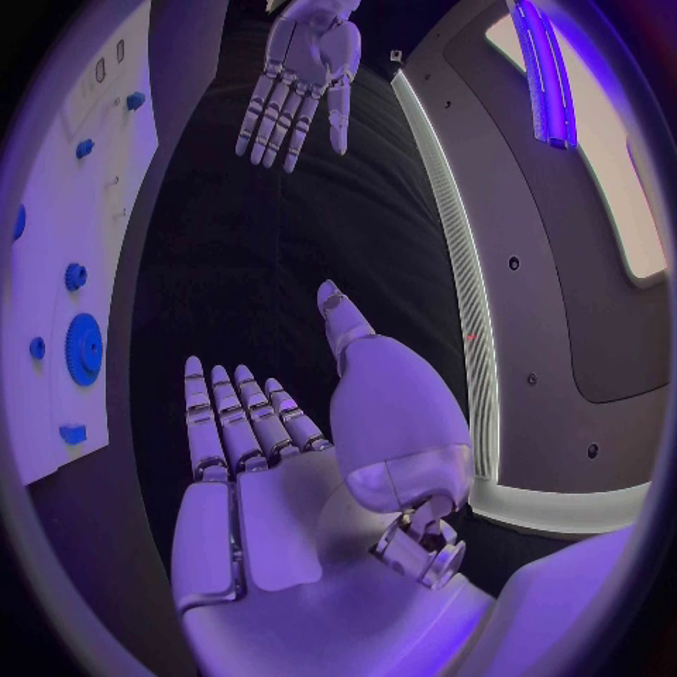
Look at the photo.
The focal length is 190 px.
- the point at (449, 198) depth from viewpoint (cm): 117.8
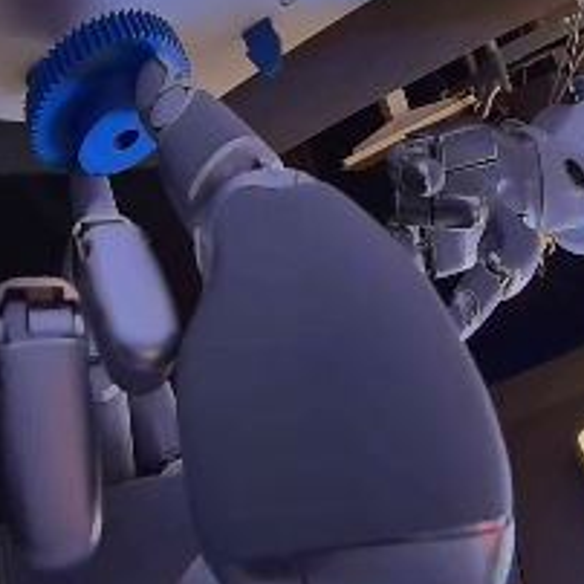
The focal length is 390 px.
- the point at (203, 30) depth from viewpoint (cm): 18.5
